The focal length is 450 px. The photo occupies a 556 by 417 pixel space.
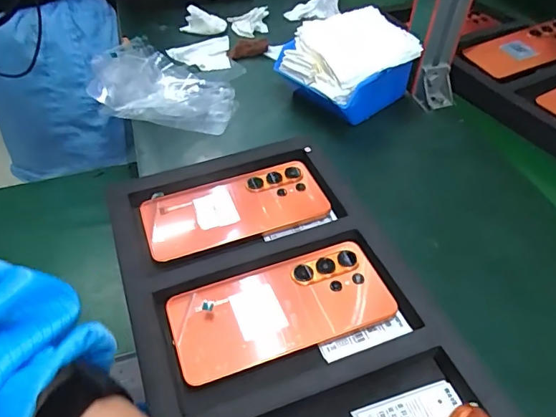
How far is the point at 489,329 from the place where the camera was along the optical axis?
1.162ft

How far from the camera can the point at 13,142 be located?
39.98 inches

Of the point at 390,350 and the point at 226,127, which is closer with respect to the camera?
the point at 390,350

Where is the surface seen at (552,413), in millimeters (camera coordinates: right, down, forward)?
(184, 139, 318)

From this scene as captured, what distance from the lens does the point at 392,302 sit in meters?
0.362

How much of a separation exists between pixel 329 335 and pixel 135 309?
149 millimetres

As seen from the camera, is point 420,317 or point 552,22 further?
point 552,22

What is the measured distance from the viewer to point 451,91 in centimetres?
58.8

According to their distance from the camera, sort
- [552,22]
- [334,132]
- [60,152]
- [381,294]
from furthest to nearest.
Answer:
[60,152] > [552,22] > [334,132] > [381,294]

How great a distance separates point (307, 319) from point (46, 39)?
786mm

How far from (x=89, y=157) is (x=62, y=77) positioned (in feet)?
0.620

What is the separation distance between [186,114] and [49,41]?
47.0 centimetres

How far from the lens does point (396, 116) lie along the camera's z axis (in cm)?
57.0

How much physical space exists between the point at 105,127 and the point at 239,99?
1.485 ft

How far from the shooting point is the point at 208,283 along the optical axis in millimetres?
368

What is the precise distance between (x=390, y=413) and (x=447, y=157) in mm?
303

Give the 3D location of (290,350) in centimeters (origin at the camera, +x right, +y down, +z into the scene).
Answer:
(0.9, 10.3, 33.2)

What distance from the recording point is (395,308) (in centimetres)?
35.9

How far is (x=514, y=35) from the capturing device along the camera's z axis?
2.216 feet

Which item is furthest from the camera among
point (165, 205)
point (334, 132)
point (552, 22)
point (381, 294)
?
point (552, 22)

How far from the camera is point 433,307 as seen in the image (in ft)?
1.171

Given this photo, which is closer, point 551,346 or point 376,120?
point 551,346

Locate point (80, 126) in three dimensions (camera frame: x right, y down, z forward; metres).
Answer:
(-0.415, -0.172, 0.930)
